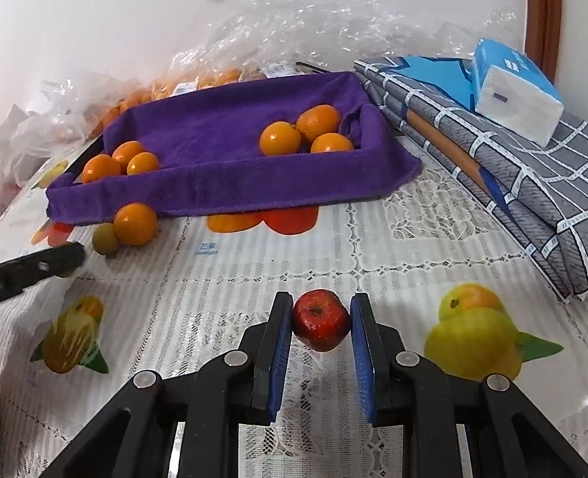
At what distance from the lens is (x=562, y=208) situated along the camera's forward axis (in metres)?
0.125

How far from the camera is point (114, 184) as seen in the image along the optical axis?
214 millimetres

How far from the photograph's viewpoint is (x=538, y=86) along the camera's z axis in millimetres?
177

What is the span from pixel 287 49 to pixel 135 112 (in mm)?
248

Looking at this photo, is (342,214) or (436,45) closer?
(342,214)

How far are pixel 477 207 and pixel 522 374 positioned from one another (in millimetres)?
123

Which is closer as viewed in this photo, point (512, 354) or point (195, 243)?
point (512, 354)

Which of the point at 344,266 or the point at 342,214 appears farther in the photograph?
the point at 342,214

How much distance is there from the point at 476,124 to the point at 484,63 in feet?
0.365

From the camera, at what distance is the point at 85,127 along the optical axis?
0.374 metres

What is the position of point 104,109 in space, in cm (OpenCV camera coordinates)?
(-31.9, -20.6, 38.9)

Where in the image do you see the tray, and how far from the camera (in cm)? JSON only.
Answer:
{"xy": [238, 186], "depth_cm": 20.5}

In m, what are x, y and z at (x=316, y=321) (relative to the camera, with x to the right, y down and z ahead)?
(0.007, 0.029, 0.102)

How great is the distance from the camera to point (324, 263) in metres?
0.174

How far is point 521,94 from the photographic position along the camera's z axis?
19.0 centimetres

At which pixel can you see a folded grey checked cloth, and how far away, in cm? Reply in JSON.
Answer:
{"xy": [560, 196], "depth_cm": 13.6}

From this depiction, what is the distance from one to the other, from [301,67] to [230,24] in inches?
6.99

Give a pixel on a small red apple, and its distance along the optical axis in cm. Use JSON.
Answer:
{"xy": [321, 326], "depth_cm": 10.1}

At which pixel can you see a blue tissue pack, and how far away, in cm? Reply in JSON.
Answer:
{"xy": [516, 98], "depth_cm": 19.6}

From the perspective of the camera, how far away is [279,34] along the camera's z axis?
0.394 meters

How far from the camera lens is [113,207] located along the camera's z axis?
0.733ft
